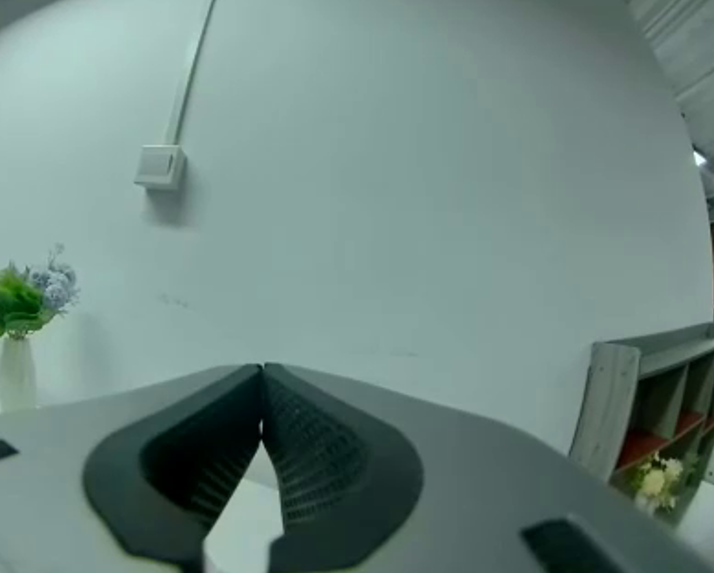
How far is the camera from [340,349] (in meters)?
0.519

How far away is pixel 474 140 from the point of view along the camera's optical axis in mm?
573

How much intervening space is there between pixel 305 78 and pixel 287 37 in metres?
0.142

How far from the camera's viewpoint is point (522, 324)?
592 millimetres

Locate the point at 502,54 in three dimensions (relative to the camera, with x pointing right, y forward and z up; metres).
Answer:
(0.445, 0.601, 0.594)

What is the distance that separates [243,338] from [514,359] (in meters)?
0.551

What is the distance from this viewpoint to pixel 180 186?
45.4cm

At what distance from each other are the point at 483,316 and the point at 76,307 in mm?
861

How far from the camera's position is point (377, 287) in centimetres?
53.1

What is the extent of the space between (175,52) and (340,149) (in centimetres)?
51.0

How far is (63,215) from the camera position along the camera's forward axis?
15.42 inches

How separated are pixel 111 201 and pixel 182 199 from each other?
0.183 metres

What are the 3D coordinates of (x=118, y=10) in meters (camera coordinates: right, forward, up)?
(-0.683, 0.376, 0.859)

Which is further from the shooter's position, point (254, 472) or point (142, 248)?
point (254, 472)

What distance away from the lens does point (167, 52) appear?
428 millimetres

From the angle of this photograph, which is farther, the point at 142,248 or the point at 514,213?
the point at 514,213

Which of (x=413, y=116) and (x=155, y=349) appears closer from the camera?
(x=155, y=349)

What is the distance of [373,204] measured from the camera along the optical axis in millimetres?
529

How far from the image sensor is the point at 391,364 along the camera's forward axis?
0.538 m

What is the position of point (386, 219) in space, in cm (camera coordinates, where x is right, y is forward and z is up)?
(5.9, 53.3, 12.6)

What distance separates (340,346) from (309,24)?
74.9 centimetres
